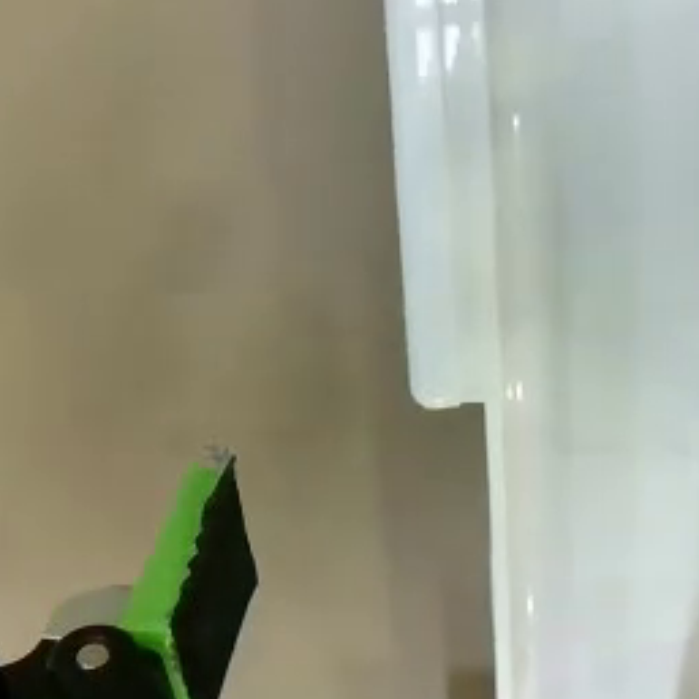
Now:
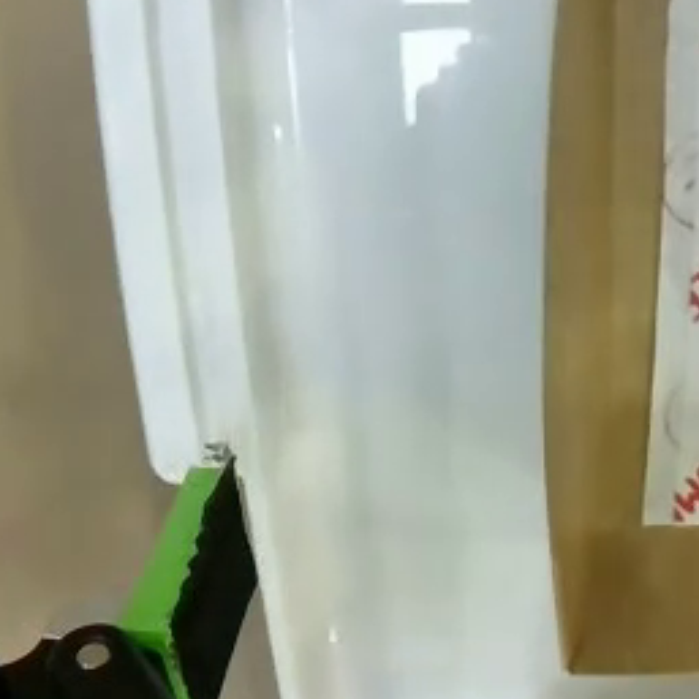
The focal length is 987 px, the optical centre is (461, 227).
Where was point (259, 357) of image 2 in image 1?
[498, 304]
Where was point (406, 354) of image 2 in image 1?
[608, 302]
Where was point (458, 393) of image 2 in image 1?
[648, 333]
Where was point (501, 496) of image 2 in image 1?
[676, 420]
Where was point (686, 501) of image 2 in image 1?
out of view
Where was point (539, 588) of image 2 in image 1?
out of view
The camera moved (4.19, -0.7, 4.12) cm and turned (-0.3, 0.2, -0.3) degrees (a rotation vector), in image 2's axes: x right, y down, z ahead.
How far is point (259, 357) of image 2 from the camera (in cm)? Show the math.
Same point in image 1: (498, 304)
Lens distortion: small
Corrected for the turn = (498, 304) rotated by (0.3, -0.2, 0.3) degrees = (494, 299)
Parallax in x = 494 - 259 = 235 px
Pixels from centre = 494 - 461 = 33 px
Depth = (focal length · move right - pixels from centre · move ahead) / parallax = (987 · 4.19 - 33 · 4.12) / 235 = (4135.53 - 135.96) / 235 = 3999.57 / 235 = 17.0 cm
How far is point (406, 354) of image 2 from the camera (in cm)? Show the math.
Same point in image 1: (608, 302)
Lens distortion: small
Corrected for the turn = (608, 302) rotated by (0.3, -0.2, 0.3) degrees = (604, 298)
Parallax in x = 604 - 406 = 198 px
Pixels from centre = 604 - 461 = 143 px
Depth = (focal length · move right - pixels from centre · move ahead) / parallax = (987 · 4.19 - 143 · 4.12) / 198 = (4135.53 - 589.16) / 198 = 3546.37 / 198 = 17.9 cm
